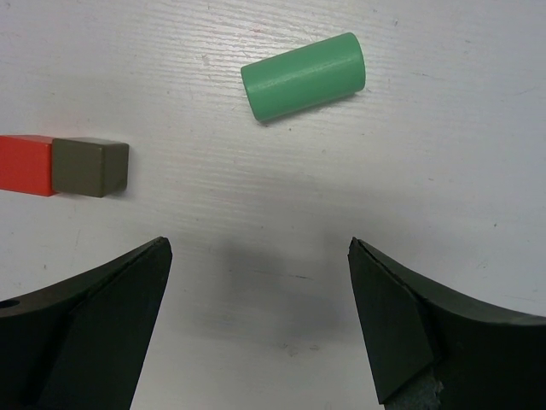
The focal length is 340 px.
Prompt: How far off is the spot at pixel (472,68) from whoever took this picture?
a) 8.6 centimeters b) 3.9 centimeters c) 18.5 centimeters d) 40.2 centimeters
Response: c) 18.5 centimeters

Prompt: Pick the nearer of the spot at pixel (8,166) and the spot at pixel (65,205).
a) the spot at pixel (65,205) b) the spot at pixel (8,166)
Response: b) the spot at pixel (8,166)

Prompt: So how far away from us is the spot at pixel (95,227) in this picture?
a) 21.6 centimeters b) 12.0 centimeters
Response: a) 21.6 centimeters

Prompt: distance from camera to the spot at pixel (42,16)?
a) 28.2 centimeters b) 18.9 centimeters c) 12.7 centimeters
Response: b) 18.9 centimeters

